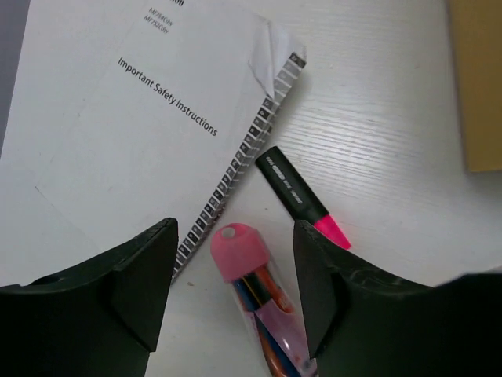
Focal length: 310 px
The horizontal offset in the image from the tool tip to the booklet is 6.6 centimeters to the left.
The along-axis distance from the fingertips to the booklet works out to 15.2 centimeters.
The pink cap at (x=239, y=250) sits 24.0 centimeters from the camera.
